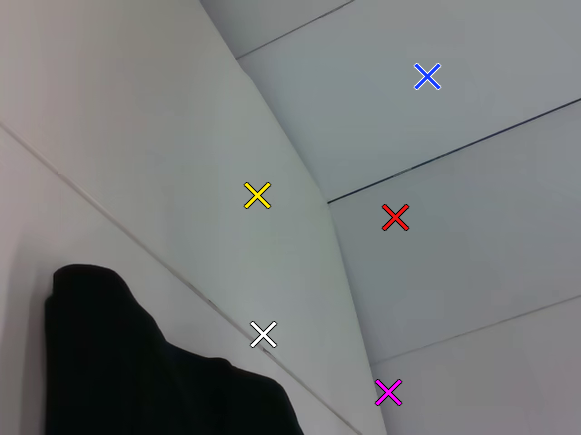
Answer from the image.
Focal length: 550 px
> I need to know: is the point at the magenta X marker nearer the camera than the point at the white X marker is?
No
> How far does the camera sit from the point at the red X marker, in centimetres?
111.6 centimeters
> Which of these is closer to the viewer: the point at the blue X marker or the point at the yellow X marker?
The point at the yellow X marker
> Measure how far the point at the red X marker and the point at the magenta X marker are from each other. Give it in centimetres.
35.3 centimeters
